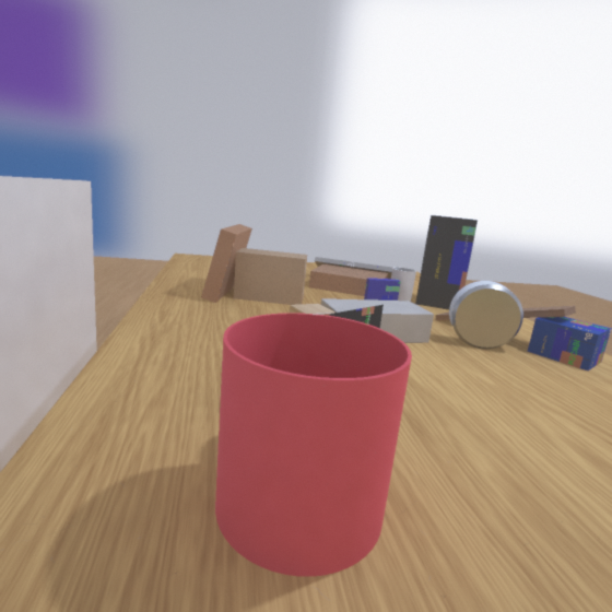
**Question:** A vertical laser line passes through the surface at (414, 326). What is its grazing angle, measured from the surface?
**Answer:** ~0°

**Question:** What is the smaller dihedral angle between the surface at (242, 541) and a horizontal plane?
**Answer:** ~90°

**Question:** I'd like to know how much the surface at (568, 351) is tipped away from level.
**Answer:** ~90°

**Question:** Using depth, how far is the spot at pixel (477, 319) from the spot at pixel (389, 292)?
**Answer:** ~205 millimeters

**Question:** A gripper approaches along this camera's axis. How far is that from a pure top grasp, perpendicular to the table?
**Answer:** ~75°

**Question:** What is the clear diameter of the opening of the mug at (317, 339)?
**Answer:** ~90 millimeters

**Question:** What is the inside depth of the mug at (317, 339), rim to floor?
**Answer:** ~95 millimeters

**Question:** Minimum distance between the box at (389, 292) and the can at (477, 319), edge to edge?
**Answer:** ~160 millimeters

